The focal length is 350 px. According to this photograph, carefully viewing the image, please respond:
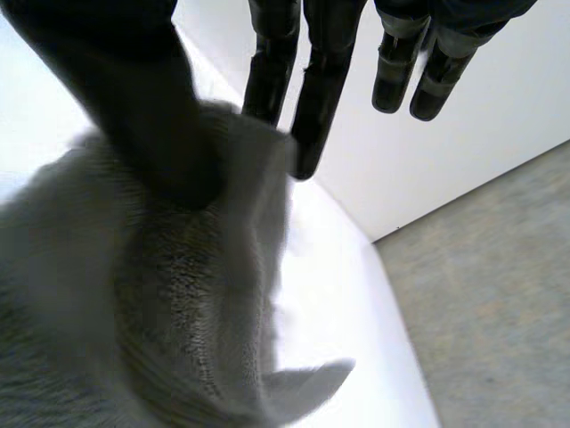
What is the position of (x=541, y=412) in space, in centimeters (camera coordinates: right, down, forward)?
(36.1, 28.0, 48.4)

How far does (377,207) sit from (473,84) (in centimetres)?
29.7

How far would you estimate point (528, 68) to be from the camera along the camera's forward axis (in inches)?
22.35

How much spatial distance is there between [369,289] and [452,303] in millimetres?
182

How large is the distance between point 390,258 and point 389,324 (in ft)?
0.750

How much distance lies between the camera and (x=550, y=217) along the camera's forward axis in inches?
24.87

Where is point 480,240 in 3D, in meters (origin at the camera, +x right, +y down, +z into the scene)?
(0.393, 0.058, 0.689)

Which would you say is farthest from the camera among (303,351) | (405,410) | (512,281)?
(512,281)

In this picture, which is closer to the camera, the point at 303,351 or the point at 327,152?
the point at 303,351

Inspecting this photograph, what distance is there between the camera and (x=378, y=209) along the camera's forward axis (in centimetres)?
77.0

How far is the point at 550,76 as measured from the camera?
583 mm

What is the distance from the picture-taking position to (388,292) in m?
0.716

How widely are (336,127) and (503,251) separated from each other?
38.8 cm

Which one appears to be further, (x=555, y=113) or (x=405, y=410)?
(x=555, y=113)

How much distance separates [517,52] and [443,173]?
24.5 centimetres

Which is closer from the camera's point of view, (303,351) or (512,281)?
(303,351)

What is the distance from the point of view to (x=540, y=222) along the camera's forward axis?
636mm

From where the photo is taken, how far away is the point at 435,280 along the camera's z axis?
0.698 m

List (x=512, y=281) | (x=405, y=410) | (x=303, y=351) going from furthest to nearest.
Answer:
1. (x=512, y=281)
2. (x=405, y=410)
3. (x=303, y=351)

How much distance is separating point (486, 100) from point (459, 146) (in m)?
0.098

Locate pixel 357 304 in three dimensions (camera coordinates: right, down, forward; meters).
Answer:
(0.108, 0.133, 0.500)

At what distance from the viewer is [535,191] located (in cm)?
67.8

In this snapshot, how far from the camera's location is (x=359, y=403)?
13.94 inches
